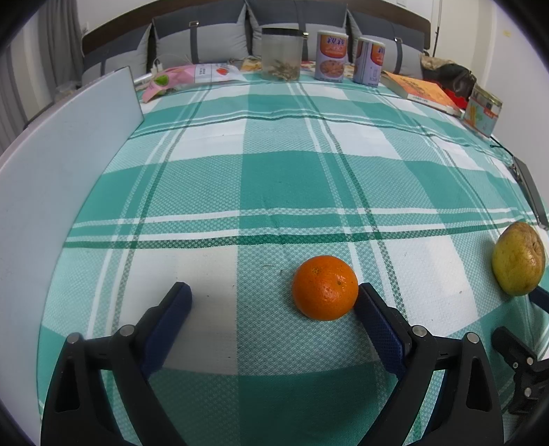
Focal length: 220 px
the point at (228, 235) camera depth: 13.7 cm.
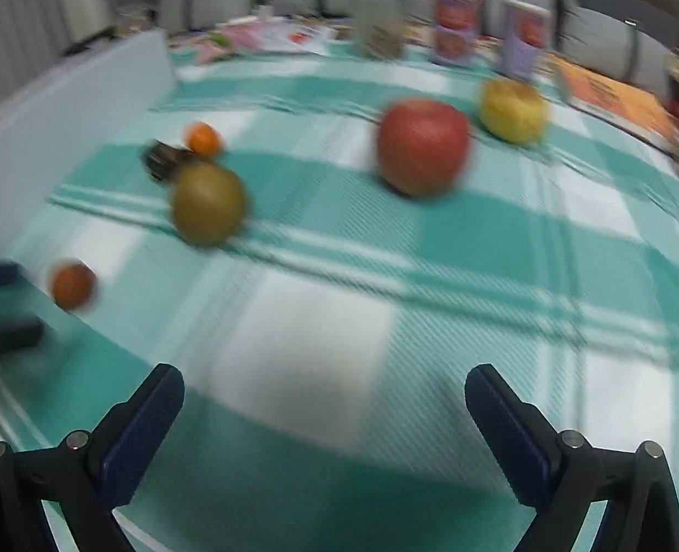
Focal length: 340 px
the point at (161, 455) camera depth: 11.4 cm.
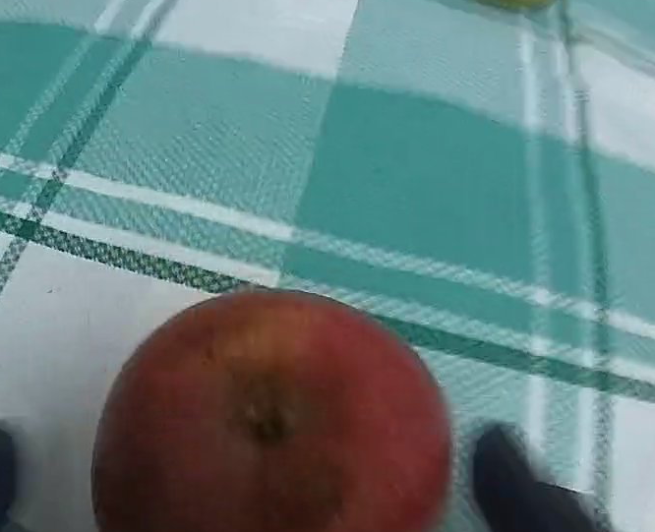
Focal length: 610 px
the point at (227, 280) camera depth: 16.7 cm.
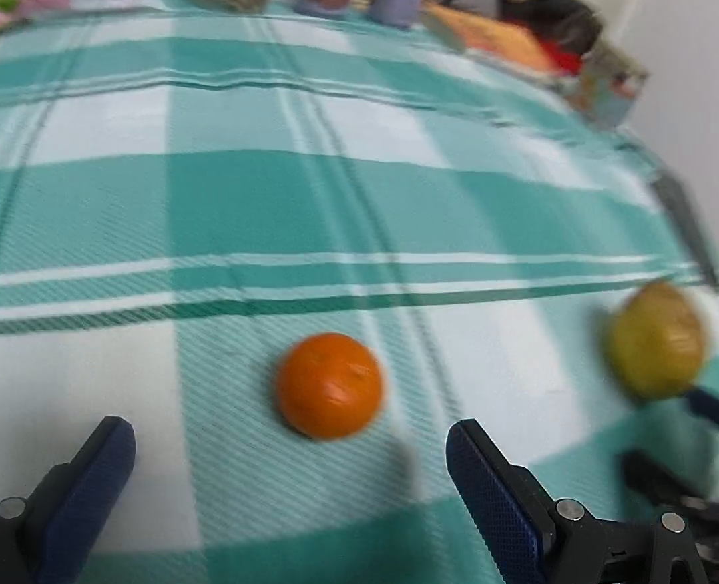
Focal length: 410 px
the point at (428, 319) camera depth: 17.1 cm.
